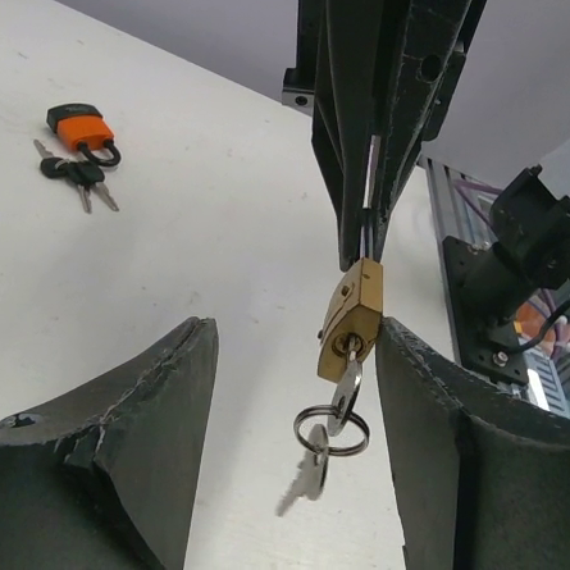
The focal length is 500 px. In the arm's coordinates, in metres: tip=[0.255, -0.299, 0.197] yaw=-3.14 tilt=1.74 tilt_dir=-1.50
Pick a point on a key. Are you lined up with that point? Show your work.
Key: pixel (347, 383)
Spot straight below the gripper: (171, 548)
Error right in the image: about 0.013 m
Error up in the image: about -0.021 m (measured parallel to the ground, though from here the point appears above the landing spot)
Image right, in the arm's axes = (cos(yaw), sin(yaw)) = (cos(-3.14), sin(-3.14)) = (-1.000, -0.002)
Image up, in the arm's axes = (-sin(yaw), cos(yaw)) = (0.002, -1.000)
Move = error right * image right + error up * image up = 0.013 * (-1.000, -0.002) + (-0.021) * (0.002, -1.000) = (-0.013, 0.021) m
New position = tip + move = (0.255, -0.299) + (-0.013, 0.021) = (0.242, -0.278) m
Length of the move = sqrt((-0.013)^2 + 0.021^2) = 0.025 m
Lined up (within 0.02 m)? 0.025 >= 0.02, so no
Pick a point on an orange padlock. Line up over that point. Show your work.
Orange padlock: pixel (82, 128)
Spot straight below the gripper: (171, 548)
Error right in the image: about -0.153 m
Error up in the image: about 0.312 m
Image right, in the arm's axes = (cos(yaw), sin(yaw)) = (cos(-3.14), sin(-3.14)) = (-1.000, -0.002)
Image up, in the arm's axes = (-sin(yaw), cos(yaw)) = (0.002, -1.000)
Move = error right * image right + error up * image up = -0.153 * (-1.000, -0.002) + 0.312 * (0.002, -1.000) = (0.154, -0.312) m
New position = tip + move = (0.255, -0.299) + (0.154, -0.312) = (0.409, -0.611) m
Length of the move = sqrt(0.154^2 + (-0.312)^2) = 0.348 m
Already lined up (within 0.02 m)? 0.348 >= 0.02, so no
